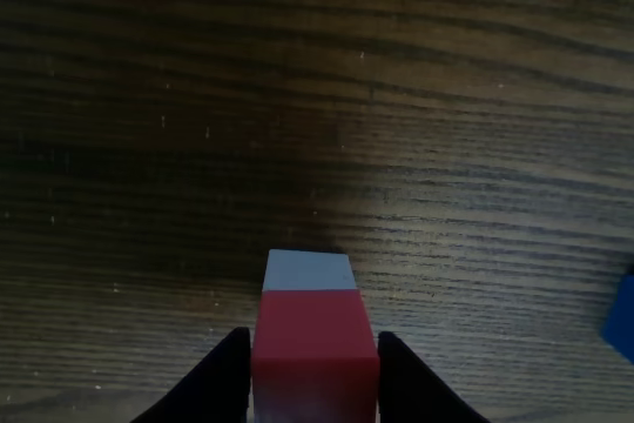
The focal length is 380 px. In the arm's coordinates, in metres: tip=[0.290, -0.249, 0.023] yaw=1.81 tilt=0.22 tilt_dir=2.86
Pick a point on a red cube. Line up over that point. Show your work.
Red cube: pixel (308, 323)
Going straight down, the gripper lands at: (309, 353)
Offset right in the picture ≈ -0.001 m
Offset up in the picture ≈ 0.012 m
Picture right, in the arm's axes = (cos(yaw), sin(yaw)) = (cos(1.81), sin(1.81)) = (-0.237, 0.972)
Picture up, in the arm's axes = (-sin(yaw), cos(yaw)) = (-0.972, -0.237)
Move = offset right * picture right + offset up * picture up = -0.001 * (-0.237, 0.972) + 0.012 * (-0.972, -0.237) = (-0.011, -0.004) m
Target = tip + move = (0.290, -0.249) + (-0.011, -0.004) = (0.279, -0.253) m
Distance to move = sqrt((-0.011)^2 + (-0.004)^2) = 0.012 m
Lined up before moving (within 0.02 m)? 0.012 < 0.02, so yes
